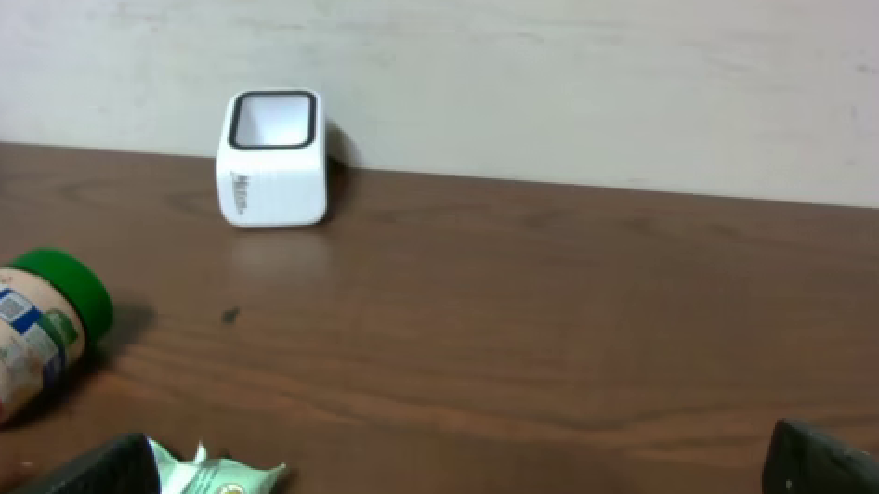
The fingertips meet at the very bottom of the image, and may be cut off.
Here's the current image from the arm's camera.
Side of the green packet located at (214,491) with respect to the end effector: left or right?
Left.
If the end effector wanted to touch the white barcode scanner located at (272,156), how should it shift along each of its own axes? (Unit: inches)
5.8 inches left, 2.2 inches down, 16.0 inches forward.
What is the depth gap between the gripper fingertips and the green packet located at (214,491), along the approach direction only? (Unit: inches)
4.7 inches.
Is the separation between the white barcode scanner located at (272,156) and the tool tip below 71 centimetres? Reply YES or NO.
YES.
